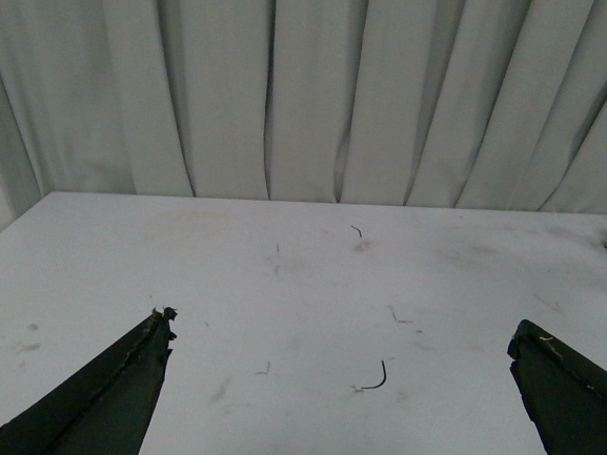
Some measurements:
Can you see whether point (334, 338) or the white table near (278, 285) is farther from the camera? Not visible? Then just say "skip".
the white table near (278, 285)
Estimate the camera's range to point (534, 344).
9.2 cm
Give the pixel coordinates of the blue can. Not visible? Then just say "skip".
skip
